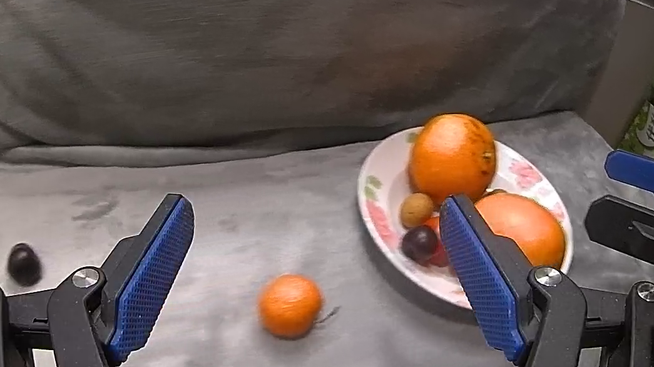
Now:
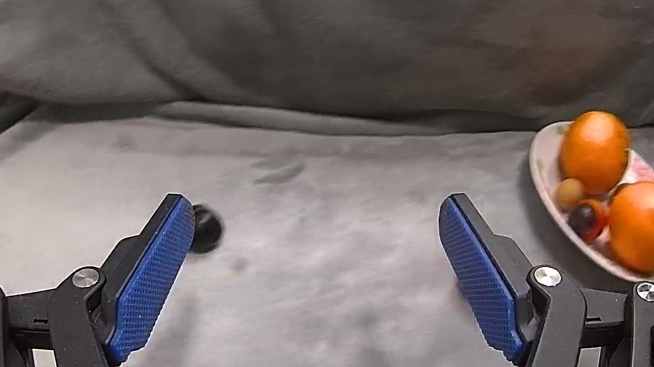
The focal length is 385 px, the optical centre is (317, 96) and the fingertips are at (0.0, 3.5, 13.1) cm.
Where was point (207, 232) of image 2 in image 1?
[26, 269]
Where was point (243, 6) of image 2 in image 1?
[37, 58]
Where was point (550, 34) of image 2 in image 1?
[374, 36]
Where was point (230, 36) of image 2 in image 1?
[36, 86]
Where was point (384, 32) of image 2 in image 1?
[167, 64]
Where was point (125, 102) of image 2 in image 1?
out of view
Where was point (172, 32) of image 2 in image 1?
out of view
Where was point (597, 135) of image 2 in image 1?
[446, 143]
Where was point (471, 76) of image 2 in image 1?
[282, 94]
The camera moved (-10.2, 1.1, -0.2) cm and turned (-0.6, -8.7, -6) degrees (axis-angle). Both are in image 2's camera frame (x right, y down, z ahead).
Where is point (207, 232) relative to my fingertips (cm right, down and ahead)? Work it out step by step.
Match in image 1: (26, 269)
Lens distortion: too large to triangulate
Depth: about 19.7 cm
Right of the camera: about -6.0 cm
Down from the camera: about 7.5 cm
Offset = (right, down, depth) - fingertips = (-6.0, 7.5, 19.7) - (0.0, 3.5, 13.1) = (-6.0, 4.0, 6.6) cm
Is that point where the fingertips would close? no
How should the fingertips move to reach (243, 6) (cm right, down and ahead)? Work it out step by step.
Match in image 1: (37, 58)
Lens distortion: too large to triangulate
Depth: about 23.5 cm
Right of the camera: about -4.7 cm
Down from the camera: about -5.7 cm
Offset = (right, down, depth) - fingertips = (-4.7, -5.7, 23.5) - (0.0, 3.5, 13.1) = (-4.7, -9.2, 10.4) cm
Is that point where the fingertips would close? no
